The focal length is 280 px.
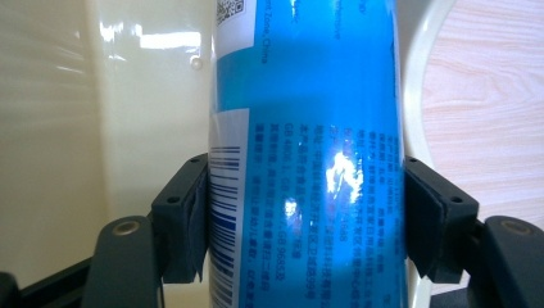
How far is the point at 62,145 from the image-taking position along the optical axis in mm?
196

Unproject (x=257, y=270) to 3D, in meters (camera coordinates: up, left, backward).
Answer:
(-0.028, 0.004, -0.066)

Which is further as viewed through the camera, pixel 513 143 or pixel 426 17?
pixel 513 143

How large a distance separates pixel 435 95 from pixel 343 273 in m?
0.273

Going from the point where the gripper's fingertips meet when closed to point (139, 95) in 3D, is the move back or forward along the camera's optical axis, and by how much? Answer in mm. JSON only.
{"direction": "forward", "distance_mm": 91}

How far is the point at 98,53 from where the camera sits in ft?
0.630

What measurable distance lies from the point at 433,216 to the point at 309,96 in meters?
0.044

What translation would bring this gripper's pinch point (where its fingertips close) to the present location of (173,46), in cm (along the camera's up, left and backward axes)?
(8.7, 8.2, -9.1)

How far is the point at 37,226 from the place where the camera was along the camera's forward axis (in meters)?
0.201

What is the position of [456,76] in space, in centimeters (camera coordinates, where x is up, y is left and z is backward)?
(7.9, -18.6, -27.9)

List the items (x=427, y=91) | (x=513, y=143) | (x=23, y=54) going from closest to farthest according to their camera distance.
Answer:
(x=23, y=54), (x=427, y=91), (x=513, y=143)

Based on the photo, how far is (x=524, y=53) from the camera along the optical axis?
0.972 ft

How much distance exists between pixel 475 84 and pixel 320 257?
1.037 ft

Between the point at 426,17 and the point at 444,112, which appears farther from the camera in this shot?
the point at 444,112

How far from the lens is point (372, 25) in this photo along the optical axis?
7.1 cm

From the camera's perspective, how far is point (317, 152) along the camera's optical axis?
65mm

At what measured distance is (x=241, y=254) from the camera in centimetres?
6.9

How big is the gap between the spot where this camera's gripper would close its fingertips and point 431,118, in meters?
0.232

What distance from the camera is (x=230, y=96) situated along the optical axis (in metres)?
0.073

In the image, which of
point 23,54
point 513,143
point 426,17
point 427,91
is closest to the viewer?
point 426,17

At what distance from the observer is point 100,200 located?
21.1cm

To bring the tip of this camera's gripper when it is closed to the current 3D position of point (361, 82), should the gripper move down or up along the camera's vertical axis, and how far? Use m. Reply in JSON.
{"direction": "up", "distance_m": 0.025}

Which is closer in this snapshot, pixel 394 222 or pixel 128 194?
pixel 394 222

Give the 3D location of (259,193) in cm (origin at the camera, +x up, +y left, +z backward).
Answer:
(-0.9, 0.3, -6.7)

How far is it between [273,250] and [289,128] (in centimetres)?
2.9

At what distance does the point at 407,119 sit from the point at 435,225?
0.165 feet

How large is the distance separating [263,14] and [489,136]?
0.342 metres
